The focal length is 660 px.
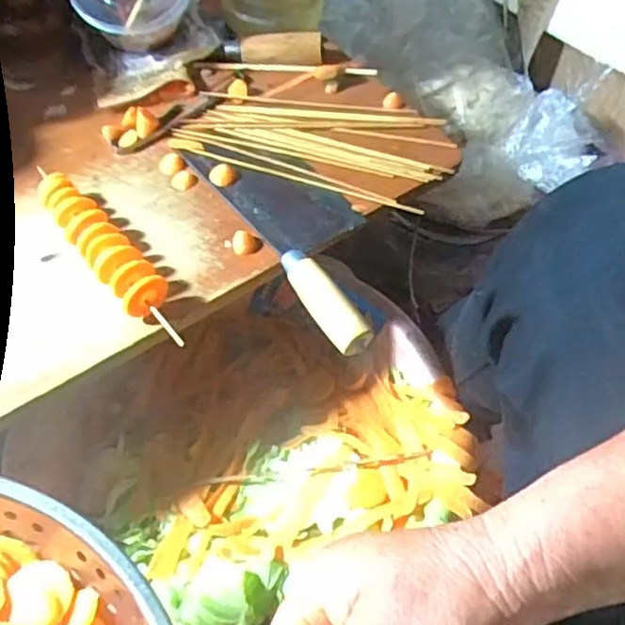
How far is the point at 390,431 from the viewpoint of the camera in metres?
0.61

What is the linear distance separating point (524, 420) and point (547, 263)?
93mm

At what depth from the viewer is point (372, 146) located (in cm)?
64.0

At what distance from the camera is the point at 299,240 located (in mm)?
562

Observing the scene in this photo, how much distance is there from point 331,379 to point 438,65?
1.514 feet

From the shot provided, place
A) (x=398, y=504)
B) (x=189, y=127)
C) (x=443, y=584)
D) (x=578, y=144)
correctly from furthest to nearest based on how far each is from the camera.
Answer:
(x=578, y=144)
(x=189, y=127)
(x=398, y=504)
(x=443, y=584)

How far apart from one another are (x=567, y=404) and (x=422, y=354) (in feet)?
0.92

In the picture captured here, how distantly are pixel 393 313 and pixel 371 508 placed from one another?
0.20 m

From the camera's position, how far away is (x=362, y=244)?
80.3 centimetres

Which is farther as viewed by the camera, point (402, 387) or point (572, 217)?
point (402, 387)

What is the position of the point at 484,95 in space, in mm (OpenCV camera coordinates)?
(221, -279, 849)

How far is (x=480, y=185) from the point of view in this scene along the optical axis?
79.2 cm

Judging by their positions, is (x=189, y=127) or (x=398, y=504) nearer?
(x=398, y=504)

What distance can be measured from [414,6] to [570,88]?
239mm

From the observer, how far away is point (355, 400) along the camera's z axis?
2.149 feet

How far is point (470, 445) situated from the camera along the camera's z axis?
1.886 feet

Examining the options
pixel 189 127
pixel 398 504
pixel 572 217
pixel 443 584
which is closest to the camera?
pixel 443 584

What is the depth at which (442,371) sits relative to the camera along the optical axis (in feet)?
2.04

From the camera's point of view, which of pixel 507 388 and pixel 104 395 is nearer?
pixel 507 388

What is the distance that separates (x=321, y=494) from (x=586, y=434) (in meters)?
0.28

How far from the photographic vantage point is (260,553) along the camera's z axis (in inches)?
21.61

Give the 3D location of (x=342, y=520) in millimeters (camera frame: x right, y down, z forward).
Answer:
(25, 178, 563)

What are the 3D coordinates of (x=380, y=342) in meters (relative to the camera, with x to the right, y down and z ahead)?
(0.070, 0.030, 0.676)
